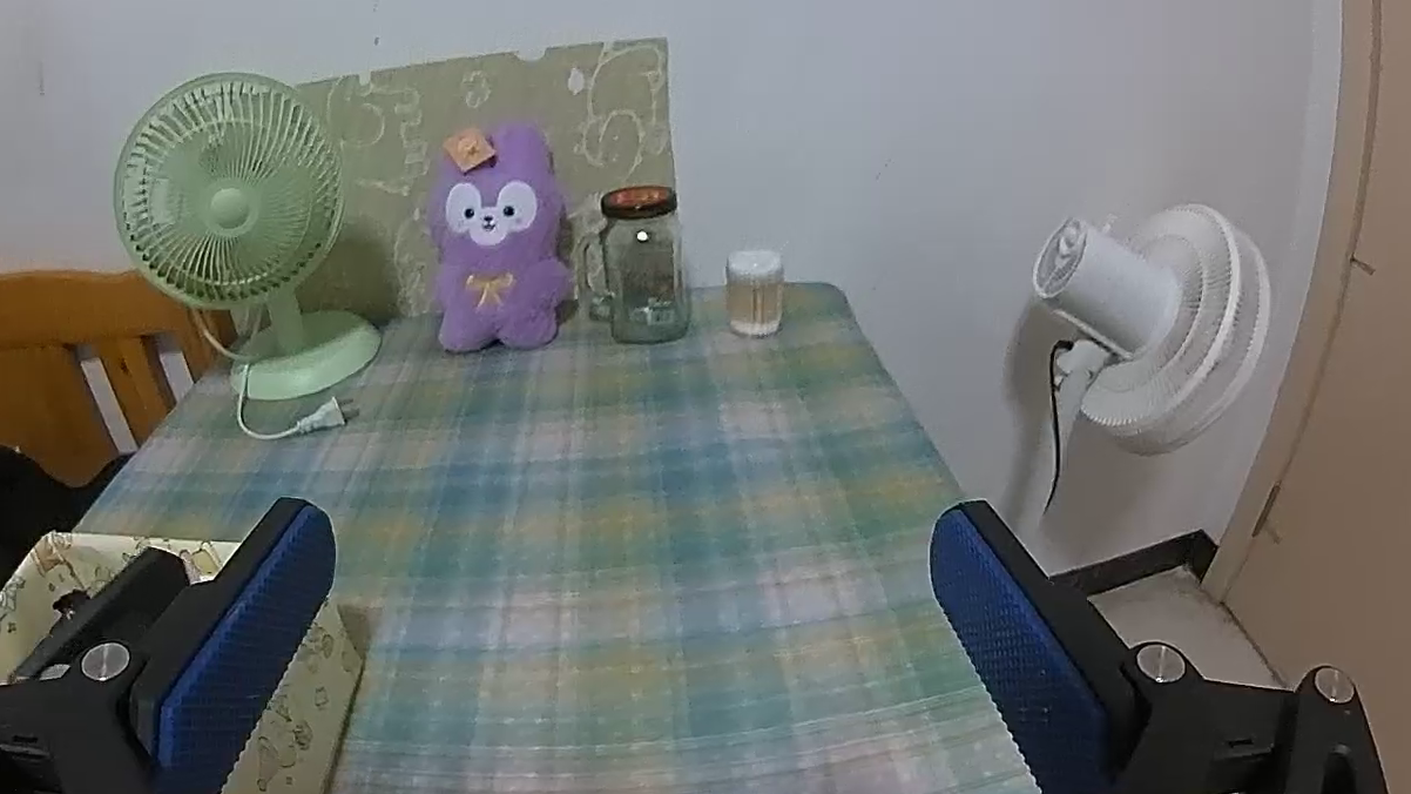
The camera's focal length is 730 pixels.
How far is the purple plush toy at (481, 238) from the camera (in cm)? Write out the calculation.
True size ≈ 12.2 cm
Opposite edges: (436, 243), (557, 231)
Size in the image = √((557 - 436)² + (243 - 231)²) = 122 px
Distance = focal length · true size / size in the image = 730 · 12.2 / 122 = 73.0 cm
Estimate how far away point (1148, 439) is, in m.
0.61
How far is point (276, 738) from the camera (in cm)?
24.7
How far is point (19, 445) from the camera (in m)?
0.85
